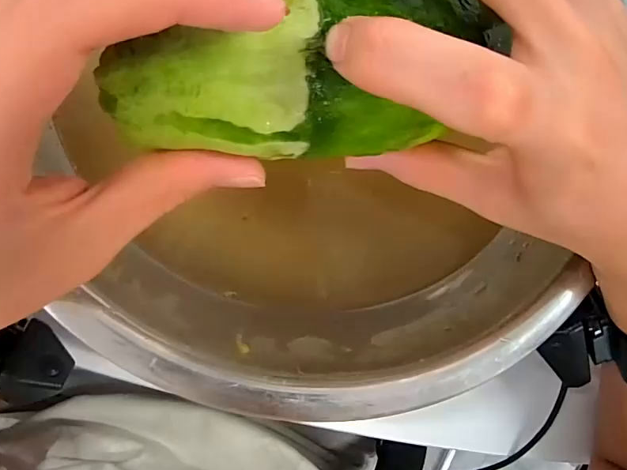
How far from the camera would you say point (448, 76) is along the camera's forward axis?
0.09 meters

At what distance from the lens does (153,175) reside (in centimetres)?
13.4

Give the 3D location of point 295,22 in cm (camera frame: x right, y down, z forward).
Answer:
(-0.3, -5.4, 11.5)

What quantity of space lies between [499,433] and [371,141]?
25.1cm

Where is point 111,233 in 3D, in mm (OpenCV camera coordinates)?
(-59, -1, 135)

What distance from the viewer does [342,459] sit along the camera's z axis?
0.43 meters

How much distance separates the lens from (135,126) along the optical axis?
0.394 feet

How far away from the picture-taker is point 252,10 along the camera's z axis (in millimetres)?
93

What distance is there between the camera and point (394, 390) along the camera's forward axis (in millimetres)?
184

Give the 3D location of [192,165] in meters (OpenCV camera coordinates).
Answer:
(-0.035, -0.020, 0.137)

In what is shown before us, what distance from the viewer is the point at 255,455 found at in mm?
287

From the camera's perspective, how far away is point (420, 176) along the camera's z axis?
0.604 feet

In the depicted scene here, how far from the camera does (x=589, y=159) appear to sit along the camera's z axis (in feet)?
0.41
